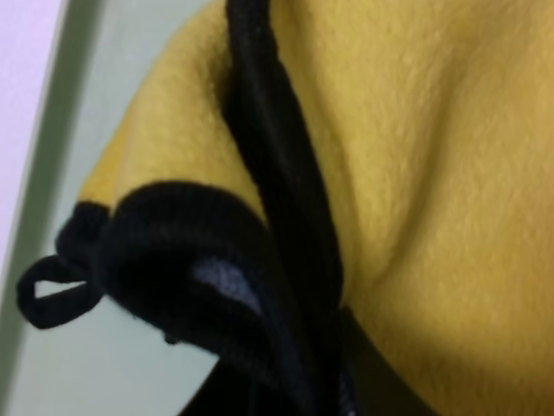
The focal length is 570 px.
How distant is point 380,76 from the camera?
125 mm

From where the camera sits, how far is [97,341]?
21.0cm

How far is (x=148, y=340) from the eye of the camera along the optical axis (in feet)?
0.676

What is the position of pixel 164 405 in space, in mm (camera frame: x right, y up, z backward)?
(-41, -72, -208)

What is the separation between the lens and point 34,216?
8.11 inches

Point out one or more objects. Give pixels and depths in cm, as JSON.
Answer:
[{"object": "towel", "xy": [273, 145], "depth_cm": 10.8}]

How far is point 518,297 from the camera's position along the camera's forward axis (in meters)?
0.139

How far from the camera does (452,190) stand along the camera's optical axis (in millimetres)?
137

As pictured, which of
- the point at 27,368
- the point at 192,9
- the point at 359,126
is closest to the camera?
the point at 359,126

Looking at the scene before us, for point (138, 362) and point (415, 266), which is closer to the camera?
point (415, 266)

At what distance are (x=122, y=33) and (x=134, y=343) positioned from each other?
11.0 cm

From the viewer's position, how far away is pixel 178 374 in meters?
0.205

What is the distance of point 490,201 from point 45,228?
15.3cm

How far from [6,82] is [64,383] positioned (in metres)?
0.114

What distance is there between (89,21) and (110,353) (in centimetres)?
11.9

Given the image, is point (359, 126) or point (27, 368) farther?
point (27, 368)

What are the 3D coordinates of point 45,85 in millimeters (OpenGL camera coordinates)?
(-82, 43, -200)

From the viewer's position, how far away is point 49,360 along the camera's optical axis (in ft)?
0.706
